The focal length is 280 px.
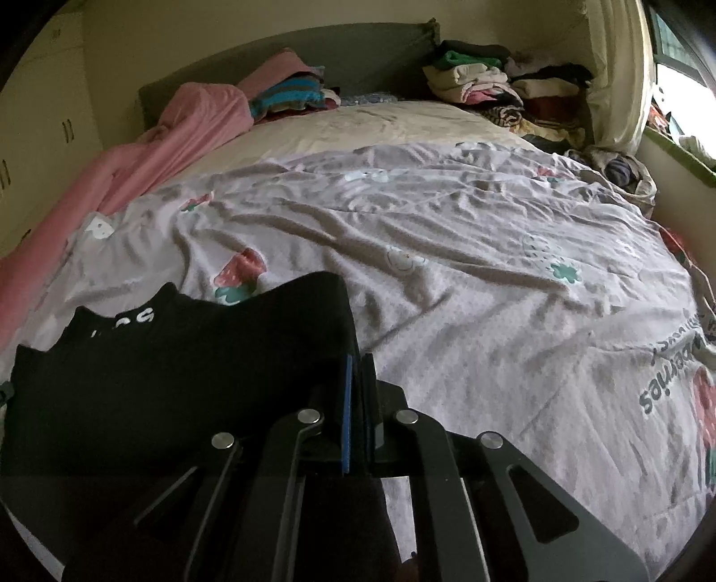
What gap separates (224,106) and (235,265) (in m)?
1.16

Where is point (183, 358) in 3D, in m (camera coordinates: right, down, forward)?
(-0.104, 0.039, 0.139)

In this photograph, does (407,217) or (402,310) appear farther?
(407,217)

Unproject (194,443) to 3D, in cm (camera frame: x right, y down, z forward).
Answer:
(-7.7, 7.1, 10.0)

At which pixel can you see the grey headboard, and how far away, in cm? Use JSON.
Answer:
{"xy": [358, 58], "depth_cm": 120.6}

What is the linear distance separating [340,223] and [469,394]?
7.35 inches

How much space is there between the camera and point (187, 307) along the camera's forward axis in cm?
17.5

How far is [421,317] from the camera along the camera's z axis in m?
0.17

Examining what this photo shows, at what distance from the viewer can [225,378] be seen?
0.418 ft

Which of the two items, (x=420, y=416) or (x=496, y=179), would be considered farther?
(x=496, y=179)

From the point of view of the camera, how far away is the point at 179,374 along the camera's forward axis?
5.16 inches

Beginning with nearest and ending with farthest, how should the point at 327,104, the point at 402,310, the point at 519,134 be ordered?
the point at 402,310 → the point at 519,134 → the point at 327,104

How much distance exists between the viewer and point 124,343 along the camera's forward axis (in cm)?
15.2

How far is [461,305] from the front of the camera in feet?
0.56

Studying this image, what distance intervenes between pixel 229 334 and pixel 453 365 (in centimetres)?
13.0

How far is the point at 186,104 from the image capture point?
793mm

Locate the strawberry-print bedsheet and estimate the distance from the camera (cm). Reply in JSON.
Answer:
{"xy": [448, 269], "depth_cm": 19.7}

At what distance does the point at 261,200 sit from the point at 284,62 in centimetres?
140.4

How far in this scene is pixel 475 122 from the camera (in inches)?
28.36

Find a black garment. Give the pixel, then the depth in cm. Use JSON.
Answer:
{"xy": [179, 358], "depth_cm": 13.9}

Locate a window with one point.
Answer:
(689, 81)

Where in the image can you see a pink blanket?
(134, 166)
